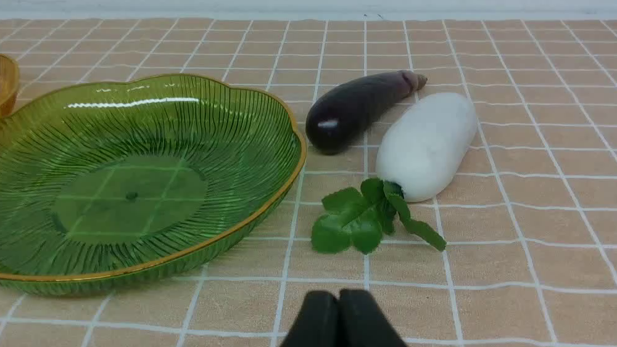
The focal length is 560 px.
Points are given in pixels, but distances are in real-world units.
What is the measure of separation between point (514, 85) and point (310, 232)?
11.69 inches

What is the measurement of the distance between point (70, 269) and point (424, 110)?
25.8 cm

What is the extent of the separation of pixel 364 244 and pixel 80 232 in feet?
0.608

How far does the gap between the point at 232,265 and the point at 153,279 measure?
5.0cm

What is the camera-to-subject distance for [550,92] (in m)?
0.529

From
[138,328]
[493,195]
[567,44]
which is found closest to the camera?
[138,328]

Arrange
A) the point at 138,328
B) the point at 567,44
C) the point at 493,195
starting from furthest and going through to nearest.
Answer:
the point at 567,44, the point at 493,195, the point at 138,328

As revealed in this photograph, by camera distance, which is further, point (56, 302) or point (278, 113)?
point (278, 113)

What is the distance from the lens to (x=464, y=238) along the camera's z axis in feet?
1.158

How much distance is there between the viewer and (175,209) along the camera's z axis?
38.8cm

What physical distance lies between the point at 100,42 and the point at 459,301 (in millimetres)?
542

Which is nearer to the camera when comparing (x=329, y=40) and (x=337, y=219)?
(x=337, y=219)

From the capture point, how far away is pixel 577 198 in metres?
0.385

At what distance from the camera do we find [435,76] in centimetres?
57.0

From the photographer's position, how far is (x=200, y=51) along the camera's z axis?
0.643 meters

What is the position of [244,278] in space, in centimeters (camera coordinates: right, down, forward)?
(-3.7, 6.2, 32.8)

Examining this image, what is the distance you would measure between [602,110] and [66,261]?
450mm

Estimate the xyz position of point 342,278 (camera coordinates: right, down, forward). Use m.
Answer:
(0.020, 0.062, 0.326)

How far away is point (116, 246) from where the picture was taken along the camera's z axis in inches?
14.07

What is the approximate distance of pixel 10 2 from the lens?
76.5 cm

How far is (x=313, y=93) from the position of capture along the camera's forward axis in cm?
54.2

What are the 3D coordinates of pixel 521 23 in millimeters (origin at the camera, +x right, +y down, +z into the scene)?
(264, -186, 696)

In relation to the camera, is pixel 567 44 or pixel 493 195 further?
pixel 567 44
